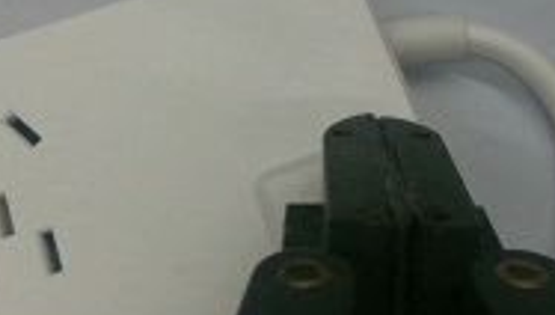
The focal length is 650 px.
Seen from the camera, pixel [307, 301] lies at a depth of 6.9 centimetres.
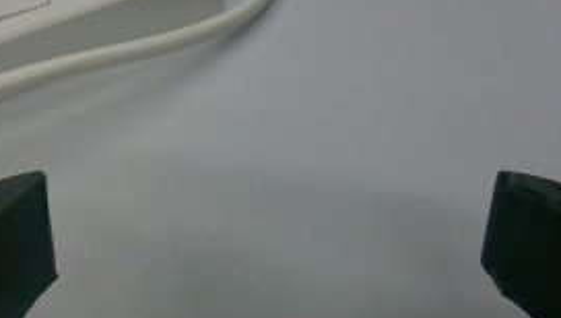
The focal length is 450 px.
Seen from the camera, pixel [168, 248] lies at a depth of 12.5 centimetres.
